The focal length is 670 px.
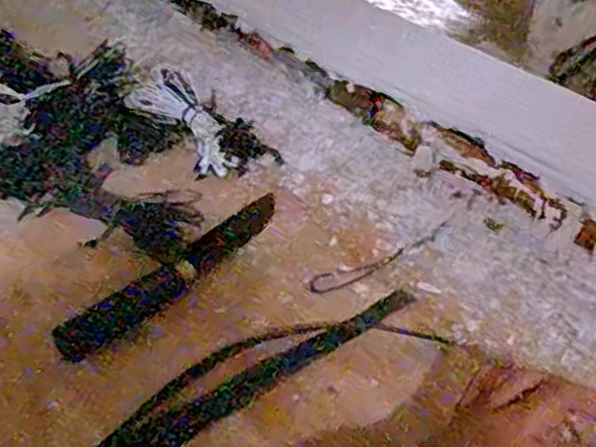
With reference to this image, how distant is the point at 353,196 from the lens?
0.594 metres

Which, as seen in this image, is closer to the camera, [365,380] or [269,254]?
[365,380]

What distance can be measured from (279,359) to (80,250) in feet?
0.596

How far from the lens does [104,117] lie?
0.613 m

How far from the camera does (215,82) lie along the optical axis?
698mm

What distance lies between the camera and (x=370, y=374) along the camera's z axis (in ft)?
1.543

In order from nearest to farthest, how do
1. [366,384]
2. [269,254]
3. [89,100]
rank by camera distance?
[366,384]
[269,254]
[89,100]

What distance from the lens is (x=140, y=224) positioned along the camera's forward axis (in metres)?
0.542

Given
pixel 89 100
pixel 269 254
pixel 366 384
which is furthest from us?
pixel 89 100

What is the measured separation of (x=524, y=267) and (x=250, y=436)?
0.846 feet

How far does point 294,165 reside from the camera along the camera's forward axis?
619 mm

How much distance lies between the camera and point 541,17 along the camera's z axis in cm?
143.5

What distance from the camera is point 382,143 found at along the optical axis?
2.134 ft

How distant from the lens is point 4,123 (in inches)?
22.71

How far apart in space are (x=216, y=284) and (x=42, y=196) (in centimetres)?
18.1

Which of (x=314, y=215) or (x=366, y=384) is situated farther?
(x=314, y=215)

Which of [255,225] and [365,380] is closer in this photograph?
[365,380]

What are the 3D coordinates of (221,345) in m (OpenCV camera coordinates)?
(-0.054, 0.084, 0.477)

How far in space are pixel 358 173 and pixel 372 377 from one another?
21.3 cm

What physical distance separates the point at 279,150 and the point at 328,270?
0.165m

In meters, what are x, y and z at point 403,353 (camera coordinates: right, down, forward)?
(0.075, 0.091, 0.483)

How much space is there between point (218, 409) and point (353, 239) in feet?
0.594

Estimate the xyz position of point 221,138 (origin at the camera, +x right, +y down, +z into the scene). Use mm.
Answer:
(-68, -76, 588)
